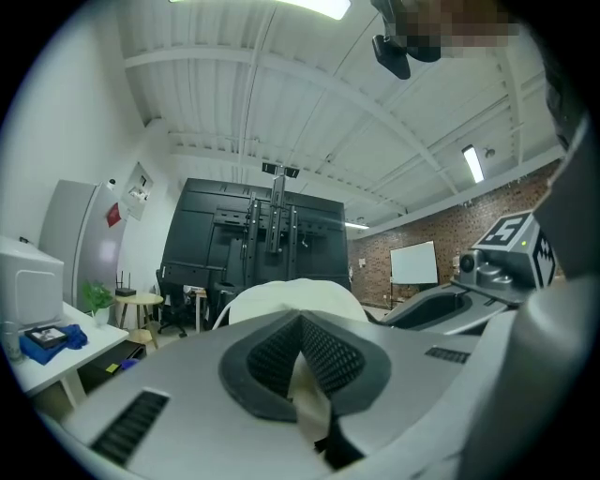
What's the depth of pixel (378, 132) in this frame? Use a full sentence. The camera is separated from pixel (378, 132) by 184.9 cm.
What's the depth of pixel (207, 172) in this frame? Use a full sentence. The camera is separated from pixel (207, 172) by 285.3 cm.
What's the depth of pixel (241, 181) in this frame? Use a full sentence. The camera is separated from pixel (241, 181) by 333.3 cm.
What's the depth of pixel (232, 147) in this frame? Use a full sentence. The camera is separated from pixel (232, 147) by 226.9 cm.
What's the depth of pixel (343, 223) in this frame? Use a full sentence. The camera is separated from pixel (343, 223) by 126.2 cm.
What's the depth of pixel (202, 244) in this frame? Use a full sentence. The camera is separated from pixel (202, 244) by 85.2 cm.
